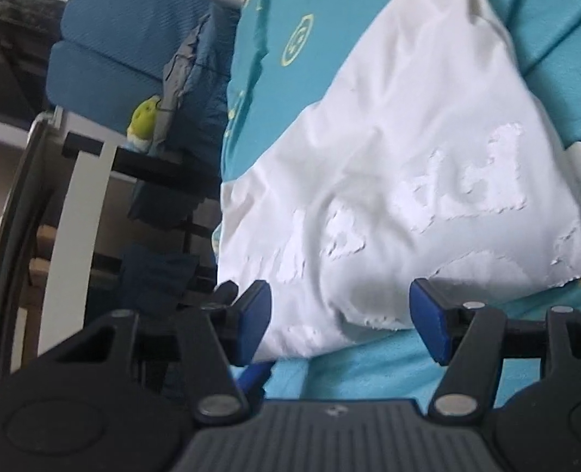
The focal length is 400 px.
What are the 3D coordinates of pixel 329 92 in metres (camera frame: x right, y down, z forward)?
(0.029, -0.110, 0.296)

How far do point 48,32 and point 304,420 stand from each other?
1889 millimetres

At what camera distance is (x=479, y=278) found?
15.5 cm

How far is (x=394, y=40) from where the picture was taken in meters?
0.249

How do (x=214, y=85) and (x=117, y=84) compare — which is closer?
(x=214, y=85)

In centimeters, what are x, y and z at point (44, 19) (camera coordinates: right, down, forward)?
(-106.9, -85.3, 127.9)

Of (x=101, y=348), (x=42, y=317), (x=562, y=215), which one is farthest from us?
(x=42, y=317)

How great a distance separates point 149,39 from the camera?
4.191 ft

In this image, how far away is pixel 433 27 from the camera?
0.215m

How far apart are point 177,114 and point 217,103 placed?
0.404 feet

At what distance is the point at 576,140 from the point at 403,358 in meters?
0.152

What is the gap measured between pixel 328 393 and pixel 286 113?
32.2 centimetres

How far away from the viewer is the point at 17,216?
0.707 meters

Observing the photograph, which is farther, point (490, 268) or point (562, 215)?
point (490, 268)

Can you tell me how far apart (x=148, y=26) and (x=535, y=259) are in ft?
4.812

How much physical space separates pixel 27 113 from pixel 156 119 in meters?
1.165

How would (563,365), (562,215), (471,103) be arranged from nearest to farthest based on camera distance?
(563,365) < (562,215) < (471,103)

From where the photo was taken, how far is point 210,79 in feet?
3.445

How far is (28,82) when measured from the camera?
1560 mm

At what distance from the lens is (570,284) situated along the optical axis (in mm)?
146

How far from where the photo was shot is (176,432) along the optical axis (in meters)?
0.053

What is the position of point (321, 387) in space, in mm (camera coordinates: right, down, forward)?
(20, 111, 280)

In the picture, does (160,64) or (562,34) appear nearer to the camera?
(562,34)
